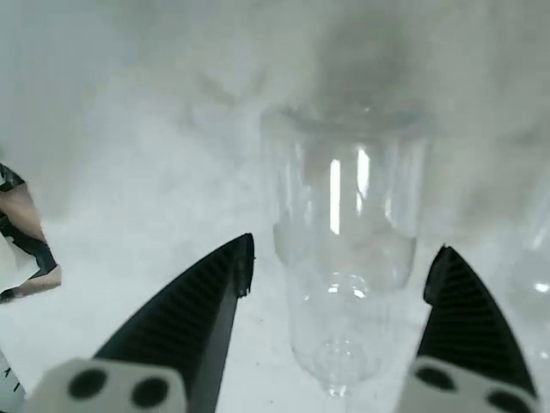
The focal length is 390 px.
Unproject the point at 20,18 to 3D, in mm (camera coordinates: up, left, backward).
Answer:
(70, 98, -143)

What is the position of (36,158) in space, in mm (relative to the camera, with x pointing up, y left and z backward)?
(22, 112, -177)

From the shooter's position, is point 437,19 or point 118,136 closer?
point 437,19

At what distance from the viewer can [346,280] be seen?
0.517 ft

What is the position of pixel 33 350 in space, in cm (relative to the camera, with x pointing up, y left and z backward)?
(-9.6, 16.7, -25.9)

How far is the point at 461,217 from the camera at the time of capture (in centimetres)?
12.9

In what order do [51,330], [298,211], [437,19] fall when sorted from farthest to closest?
[51,330], [298,211], [437,19]

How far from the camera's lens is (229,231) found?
162mm

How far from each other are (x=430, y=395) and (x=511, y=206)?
0.075m

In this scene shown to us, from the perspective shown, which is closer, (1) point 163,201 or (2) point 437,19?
(2) point 437,19

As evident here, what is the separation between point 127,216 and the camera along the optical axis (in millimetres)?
177

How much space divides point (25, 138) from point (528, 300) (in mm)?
214

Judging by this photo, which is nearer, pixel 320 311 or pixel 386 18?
pixel 386 18

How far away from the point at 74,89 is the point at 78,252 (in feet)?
0.288

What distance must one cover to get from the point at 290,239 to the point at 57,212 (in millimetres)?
120

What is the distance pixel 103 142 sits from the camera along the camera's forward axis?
16.1cm

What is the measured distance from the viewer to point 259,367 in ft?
0.647

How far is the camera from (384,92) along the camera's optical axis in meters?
0.118

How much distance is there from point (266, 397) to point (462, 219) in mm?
143

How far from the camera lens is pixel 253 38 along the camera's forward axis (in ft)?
0.394

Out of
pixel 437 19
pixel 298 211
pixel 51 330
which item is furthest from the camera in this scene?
pixel 51 330

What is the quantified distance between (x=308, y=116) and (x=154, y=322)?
0.079 meters

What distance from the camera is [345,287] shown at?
0.523 feet
